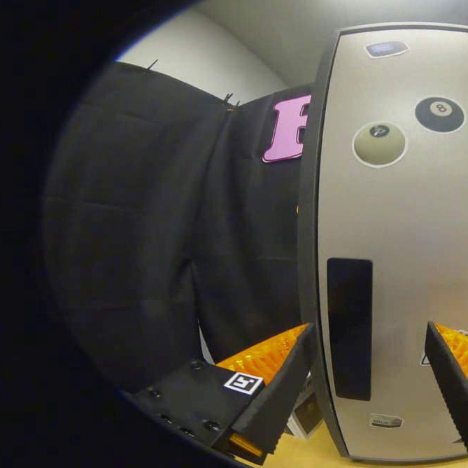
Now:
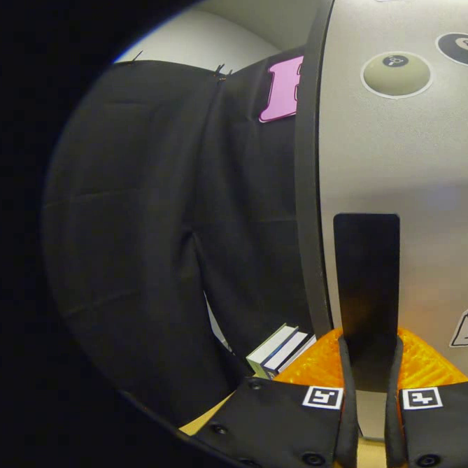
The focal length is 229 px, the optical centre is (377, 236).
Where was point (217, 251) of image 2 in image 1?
[214, 281]
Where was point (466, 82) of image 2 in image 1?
[433, 149]
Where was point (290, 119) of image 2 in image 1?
[292, 163]
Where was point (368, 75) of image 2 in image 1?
[357, 145]
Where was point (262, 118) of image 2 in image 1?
[265, 158]
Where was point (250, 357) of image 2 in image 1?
hidden
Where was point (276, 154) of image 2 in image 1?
[277, 195]
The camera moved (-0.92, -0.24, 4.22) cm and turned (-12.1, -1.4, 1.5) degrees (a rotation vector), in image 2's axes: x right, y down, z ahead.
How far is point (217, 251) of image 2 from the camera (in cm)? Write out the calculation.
Same point in image 1: (214, 281)
Lens distortion: too large to triangulate
Depth by eye ≈ 75.5 cm
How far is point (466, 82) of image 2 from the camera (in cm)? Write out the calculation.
Same point in image 1: (433, 149)
Lens distortion: too large to triangulate
Depth by eye ≈ 10.5 cm
